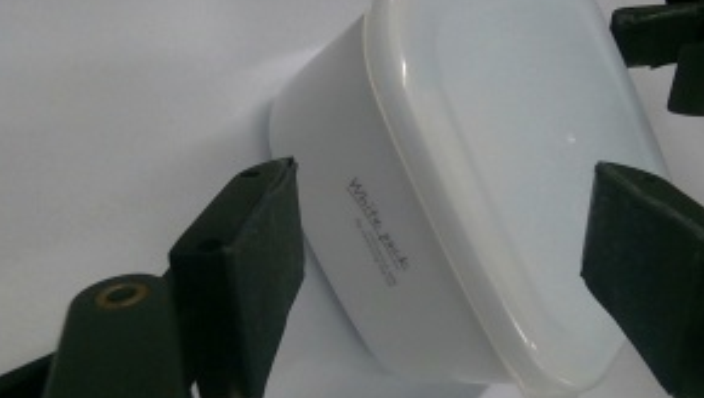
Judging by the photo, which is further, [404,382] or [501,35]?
[404,382]

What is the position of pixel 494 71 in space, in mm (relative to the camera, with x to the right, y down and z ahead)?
(37, -33, 133)

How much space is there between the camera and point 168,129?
0.477 ft

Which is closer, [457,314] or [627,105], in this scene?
[457,314]

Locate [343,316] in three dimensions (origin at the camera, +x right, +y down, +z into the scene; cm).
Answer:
(-0.2, 3.6, 16.1)

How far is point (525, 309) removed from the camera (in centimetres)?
11.6

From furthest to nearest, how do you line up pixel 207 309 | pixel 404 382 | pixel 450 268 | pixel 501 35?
1. pixel 404 382
2. pixel 501 35
3. pixel 450 268
4. pixel 207 309

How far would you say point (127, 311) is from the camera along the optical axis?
7.5 cm

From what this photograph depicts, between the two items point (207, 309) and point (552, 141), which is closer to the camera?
point (207, 309)

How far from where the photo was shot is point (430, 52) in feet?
0.388

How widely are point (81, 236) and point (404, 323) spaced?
80 mm

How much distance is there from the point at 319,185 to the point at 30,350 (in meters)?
0.073

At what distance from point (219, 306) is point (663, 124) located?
1.338 ft

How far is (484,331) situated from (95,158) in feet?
0.330

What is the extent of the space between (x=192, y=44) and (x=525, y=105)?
0.313 ft

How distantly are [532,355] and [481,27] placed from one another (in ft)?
0.272

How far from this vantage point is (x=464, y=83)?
12.4cm

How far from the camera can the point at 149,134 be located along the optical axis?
142 mm

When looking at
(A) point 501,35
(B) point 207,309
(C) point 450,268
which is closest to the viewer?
(B) point 207,309

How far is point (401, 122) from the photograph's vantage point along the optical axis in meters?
0.113

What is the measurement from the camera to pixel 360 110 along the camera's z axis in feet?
0.404

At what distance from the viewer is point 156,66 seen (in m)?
0.149

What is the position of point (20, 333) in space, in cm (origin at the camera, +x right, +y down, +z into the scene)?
(-6.7, 2.7, 11.4)
